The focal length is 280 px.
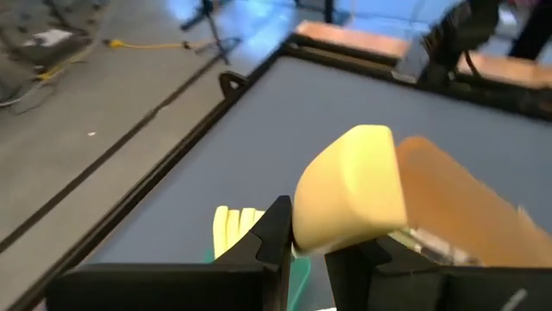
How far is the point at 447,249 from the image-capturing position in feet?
1.243

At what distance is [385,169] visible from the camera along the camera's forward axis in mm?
66

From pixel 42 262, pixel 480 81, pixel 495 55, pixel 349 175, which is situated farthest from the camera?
pixel 42 262

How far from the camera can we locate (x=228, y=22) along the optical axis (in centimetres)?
269.9

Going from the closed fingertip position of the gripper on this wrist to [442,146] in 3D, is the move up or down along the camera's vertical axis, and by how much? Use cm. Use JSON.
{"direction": "up", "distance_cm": 4.0}

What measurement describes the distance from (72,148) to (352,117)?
2057mm

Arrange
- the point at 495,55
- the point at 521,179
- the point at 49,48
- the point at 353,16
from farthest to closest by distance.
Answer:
the point at 49,48, the point at 353,16, the point at 495,55, the point at 521,179

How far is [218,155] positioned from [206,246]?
0.180 metres

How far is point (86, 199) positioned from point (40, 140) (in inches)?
31.46

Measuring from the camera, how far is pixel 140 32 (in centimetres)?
281.6

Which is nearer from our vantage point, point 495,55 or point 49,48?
point 495,55

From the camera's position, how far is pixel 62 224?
1.530m

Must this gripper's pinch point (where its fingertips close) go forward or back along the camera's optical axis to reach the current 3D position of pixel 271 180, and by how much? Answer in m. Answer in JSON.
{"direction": "forward", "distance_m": 0.382}

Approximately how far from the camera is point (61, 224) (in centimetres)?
153.0

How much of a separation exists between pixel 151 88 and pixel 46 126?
811mm

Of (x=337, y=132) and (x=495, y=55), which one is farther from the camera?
(x=495, y=55)

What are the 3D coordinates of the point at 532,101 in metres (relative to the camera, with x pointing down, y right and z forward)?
(-0.099, 0.441, 0.480)

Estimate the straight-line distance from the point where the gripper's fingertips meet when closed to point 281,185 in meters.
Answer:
0.374

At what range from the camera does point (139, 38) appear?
2.742m

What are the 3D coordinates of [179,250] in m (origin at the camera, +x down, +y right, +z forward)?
(0.143, -0.154, 0.433)

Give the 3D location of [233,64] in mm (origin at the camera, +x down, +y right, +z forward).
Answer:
(-755, -366, 2246)

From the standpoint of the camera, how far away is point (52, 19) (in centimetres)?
295.0

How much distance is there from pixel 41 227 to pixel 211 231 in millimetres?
1648

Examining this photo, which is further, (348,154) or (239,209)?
(239,209)

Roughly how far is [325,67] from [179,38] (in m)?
2.426

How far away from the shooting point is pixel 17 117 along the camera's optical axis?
86.00 inches

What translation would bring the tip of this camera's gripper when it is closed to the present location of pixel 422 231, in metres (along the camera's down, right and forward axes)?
(0.086, 0.197, 0.291)
